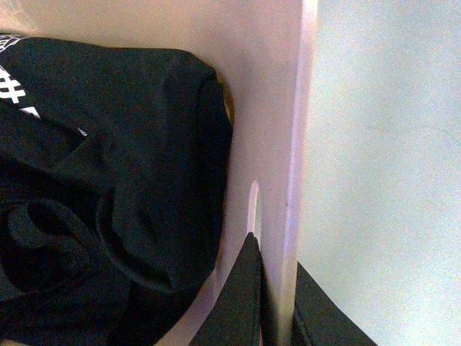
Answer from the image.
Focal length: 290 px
Horizontally speaking, is the black printed garment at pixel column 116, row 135 right of the tool tip?
no
Along the approach direction, how far is the black printed garment past the fingertips (cm)?
12.7 cm
